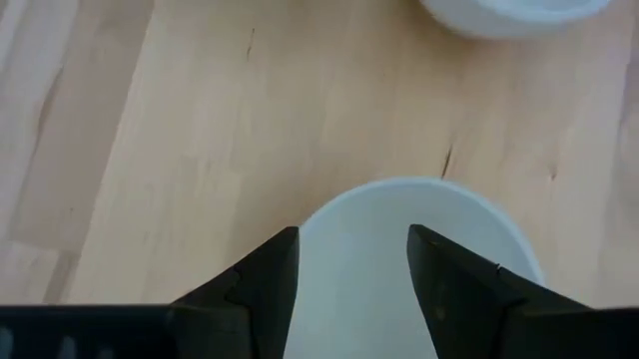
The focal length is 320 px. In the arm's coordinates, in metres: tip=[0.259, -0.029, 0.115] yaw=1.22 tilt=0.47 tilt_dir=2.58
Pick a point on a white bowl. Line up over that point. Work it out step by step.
White bowl: at (357, 318)
Where the gripper would land: (327, 231)
Error right in the picture ≈ 0.029 m
Error up in the picture ≈ -0.064 m
Picture right, in the arm's axes = (cos(yaw), sin(yaw)) = (cos(1.22), sin(1.22)) = (0.344, 0.939)
Picture up, in the arm's axes = (-sin(yaw), cos(yaw)) = (-0.939, 0.344)
Move = error right × picture right + error up × picture up = 0.029 × (0.344, 0.939) + (-0.064) × (-0.939, 0.344) = (0.070, 0.005) m
Goal = tip + move = (0.259, -0.029) + (0.070, 0.005) = (0.329, -0.024) m
Distance to move = √(0.070² + 0.005²) = 0.070 m
Lined up to begin with (within 0.02 m)? 0.070 ≥ 0.02, so no
